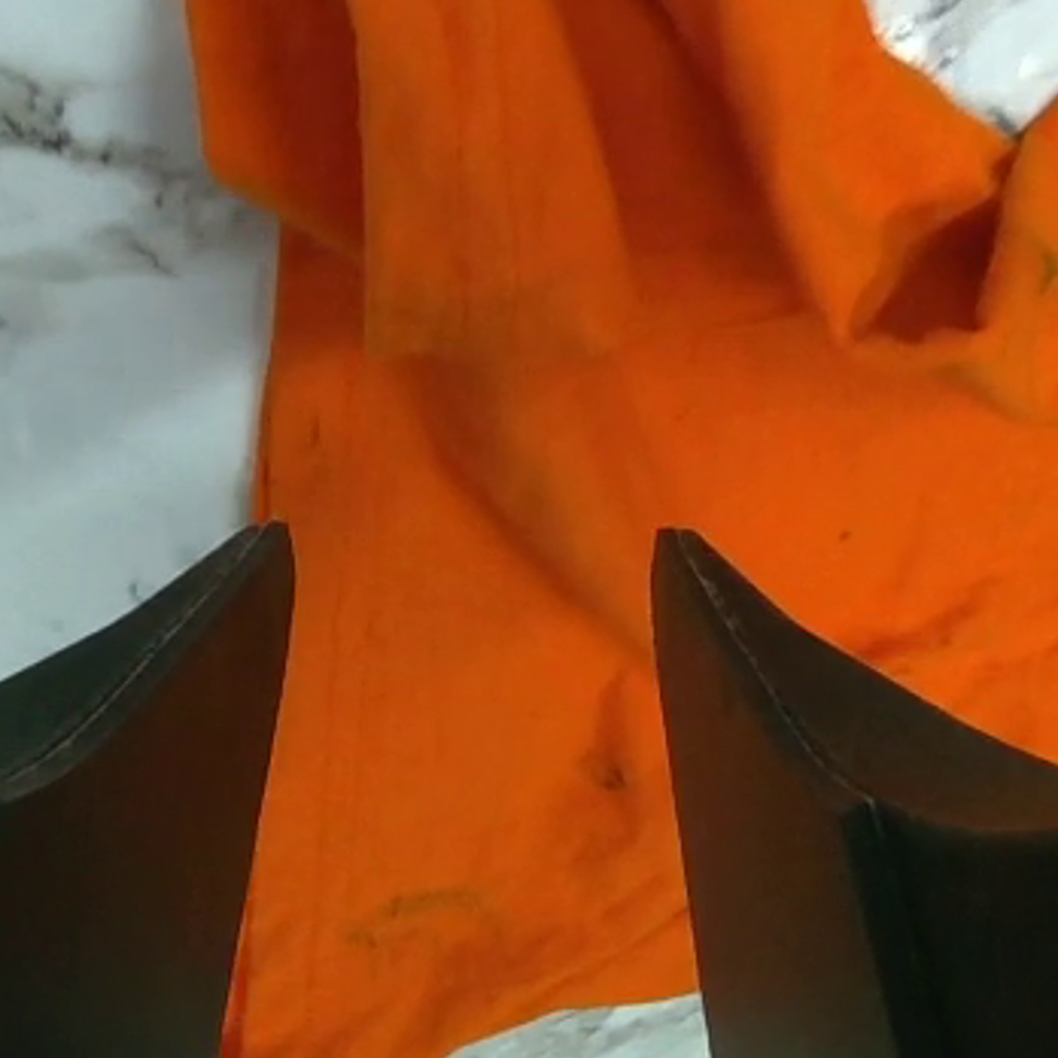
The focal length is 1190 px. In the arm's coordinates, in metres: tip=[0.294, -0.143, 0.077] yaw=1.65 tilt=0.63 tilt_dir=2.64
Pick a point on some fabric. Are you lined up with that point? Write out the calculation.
Fabric: at (758, 360)
Spot straight below the gripper: (352, 401)
Error right in the picture ≈ 0.079 m
Error up in the picture ≈ -0.001 m
Picture right, in the arm's axes = (cos(yaw), sin(yaw)) = (cos(1.65), sin(1.65)) = (-0.079, 0.997)
Picture up, in the arm's axes = (-sin(yaw), cos(yaw)) = (-0.997, -0.079)
Move = error right × picture right + error up × picture up = 0.079 × (-0.079, 0.997) + (-0.001) × (-0.997, -0.079) = (-0.005, 0.079) m
Target = tip + move = (0.294, -0.143) + (-0.005, 0.079) = (0.289, -0.064) m
Distance to move = √((-0.005)² + 0.079²) = 0.079 m
Lined up (within 0.02 m)? 0.079 ≥ 0.02, so no
